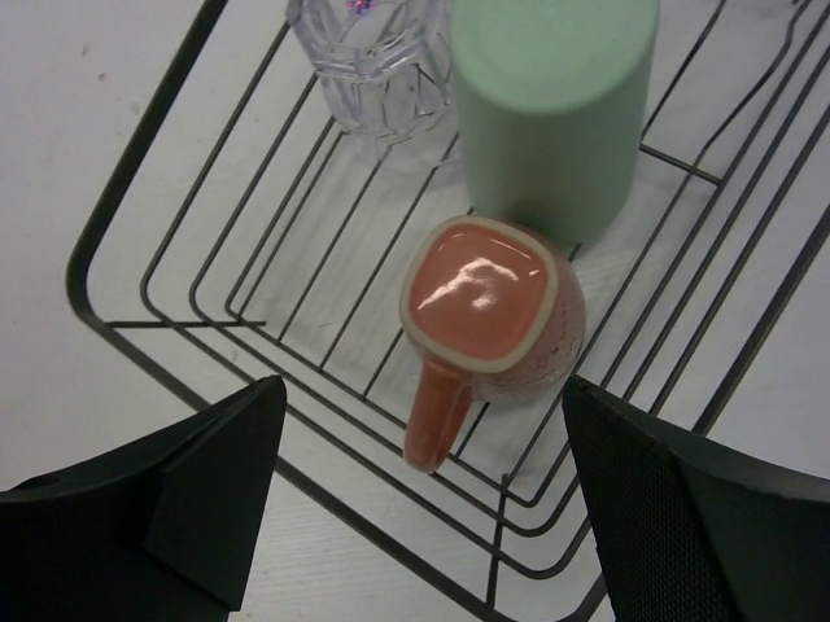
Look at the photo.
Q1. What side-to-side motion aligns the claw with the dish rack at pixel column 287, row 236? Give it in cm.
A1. 8.7 centimetres to the left

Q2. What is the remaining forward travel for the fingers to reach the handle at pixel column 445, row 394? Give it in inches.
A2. approx. 0.6 inches

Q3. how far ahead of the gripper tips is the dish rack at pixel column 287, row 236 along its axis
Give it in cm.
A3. approx. 16.5 centimetres

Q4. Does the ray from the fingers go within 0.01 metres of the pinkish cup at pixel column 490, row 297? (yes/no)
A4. no

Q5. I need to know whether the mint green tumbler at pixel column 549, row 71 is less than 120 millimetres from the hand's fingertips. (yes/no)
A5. yes

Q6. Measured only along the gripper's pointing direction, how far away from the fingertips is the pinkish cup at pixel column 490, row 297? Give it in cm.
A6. approx. 3.0 centimetres

